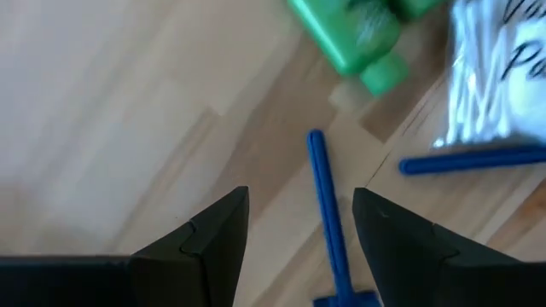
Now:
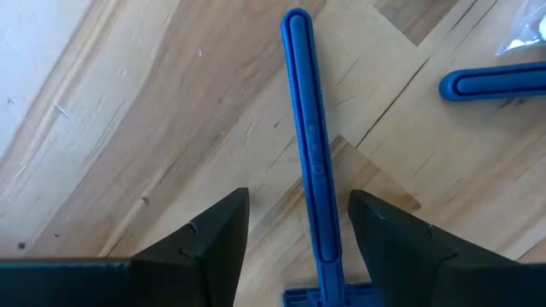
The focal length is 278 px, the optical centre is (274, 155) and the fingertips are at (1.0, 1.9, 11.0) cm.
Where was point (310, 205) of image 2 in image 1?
[327, 232]
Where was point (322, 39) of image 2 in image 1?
[330, 144]
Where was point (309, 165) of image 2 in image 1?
[325, 208]
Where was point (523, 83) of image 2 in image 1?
[444, 165]
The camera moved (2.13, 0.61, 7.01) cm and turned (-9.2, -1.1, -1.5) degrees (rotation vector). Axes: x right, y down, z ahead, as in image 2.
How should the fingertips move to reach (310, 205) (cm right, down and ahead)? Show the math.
In image 1: (327, 232)
Lens distortion: small
With the camera's turn undone = (327, 232) rotated by (9.2, 1.1, 1.5) degrees = (329, 187)
Shift in x = 329 − 310 = 19 px
Pixels from centre = 329 − 274 = 55 px
Depth = (focal length × move right − pixels from centre × move ahead) / shift = (278 × 2.13 − 55 × 7.01) / 19 = (592.14 − 385.55) / 19 = 206.59 / 19 = 10.9 cm
Right of the camera = (x − centre x) × depth / focal length = (310 − 274) × 10.9 / 278 = 1.4 cm
Down from the camera = (y − centre y) × depth / focal length = (205 − 155) × 10.9 / 278 = 2.0 cm
From the fingertips = (right, down, depth) − fingertips = (1.4, 2.0, 10.9) − (1.0, 1.9, 11.0) = (0.4, 0.1, -0.1) cm
Would the fingertips close on that exact spot? yes
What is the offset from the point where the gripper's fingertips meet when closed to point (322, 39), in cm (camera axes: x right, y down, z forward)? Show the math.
In image 1: (330, 144)
Lens distortion: small
With the camera's turn undone = (330, 144) rotated by (9.2, 1.1, 1.5) degrees = (338, 100)
Shift in y = 100 − 39 = 61 px
Pixels from centre = 100 − 155 = -55 px
Depth = (focal length × move down − pixels from centre × move ahead) / shift = (278 × 0.61 − (-55) × 7.01) / 61 = (169.58 − (-385.55)) / 61 = 555.13 / 61 = 9.1 cm
Right of the camera = (x − centre x) × depth / focal length = (322 − 274) × 9.1 / 278 = 1.6 cm
Down from the camera = (y − centre y) × depth / focal length = (39 − 155) × 9.1 / 278 = -3.8 cm
From the fingertips = (right, down, depth) − fingertips = (1.6, -3.8, 9.1) − (1.0, 1.9, 11.0) = (0.6, -5.7, -1.9) cm
Would the fingertips close on that exact spot? no
